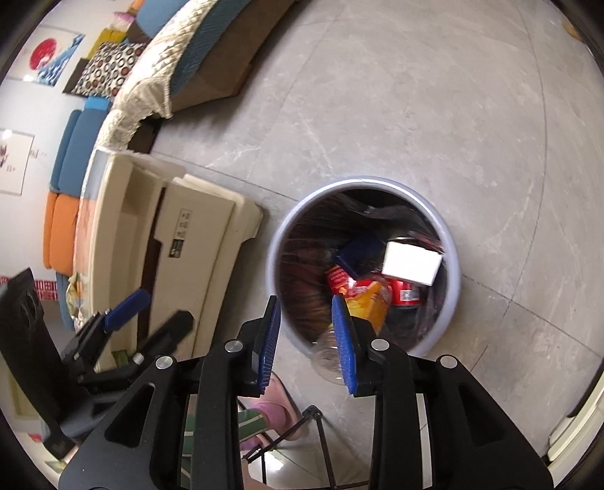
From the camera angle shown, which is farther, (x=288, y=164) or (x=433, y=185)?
(x=288, y=164)

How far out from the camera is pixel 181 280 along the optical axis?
1.667ft

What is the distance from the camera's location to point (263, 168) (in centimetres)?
67.8

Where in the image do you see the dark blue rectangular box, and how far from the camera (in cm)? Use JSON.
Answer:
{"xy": [358, 250], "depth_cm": 40.2}

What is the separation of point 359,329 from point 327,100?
2.244ft

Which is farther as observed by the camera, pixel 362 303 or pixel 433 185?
pixel 433 185

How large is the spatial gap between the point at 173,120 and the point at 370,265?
1.440 m

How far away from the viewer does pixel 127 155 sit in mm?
297

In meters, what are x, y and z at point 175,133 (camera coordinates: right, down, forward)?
(-0.740, -0.642, 1.057)

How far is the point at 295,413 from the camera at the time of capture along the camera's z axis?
53.2 cm

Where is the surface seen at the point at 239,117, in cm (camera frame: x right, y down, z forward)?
(-25.8, -49.8, 77.5)

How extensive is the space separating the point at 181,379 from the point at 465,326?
0.510 meters

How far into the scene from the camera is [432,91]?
0.436 m

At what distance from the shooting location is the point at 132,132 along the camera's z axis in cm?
103.8

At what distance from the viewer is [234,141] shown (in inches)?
30.10

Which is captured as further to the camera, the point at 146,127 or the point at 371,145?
the point at 146,127

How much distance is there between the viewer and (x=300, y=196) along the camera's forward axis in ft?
1.980

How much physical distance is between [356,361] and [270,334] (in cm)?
3.7
